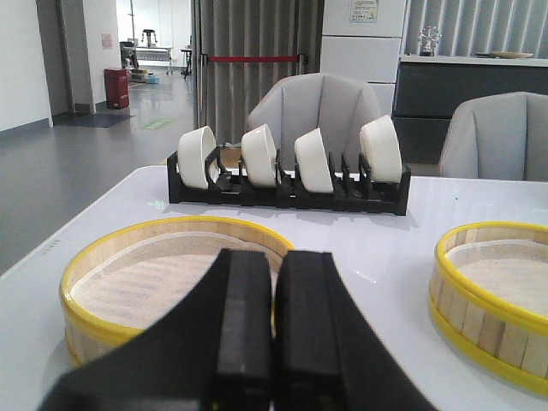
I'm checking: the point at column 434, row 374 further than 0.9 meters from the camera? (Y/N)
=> N
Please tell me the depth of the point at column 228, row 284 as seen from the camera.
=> around 0.09 meters
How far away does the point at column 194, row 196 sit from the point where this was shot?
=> around 0.73 meters
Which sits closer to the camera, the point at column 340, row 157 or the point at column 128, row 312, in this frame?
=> the point at column 128, row 312
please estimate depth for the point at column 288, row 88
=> around 1.53 meters
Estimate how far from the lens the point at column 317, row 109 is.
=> around 1.54 meters
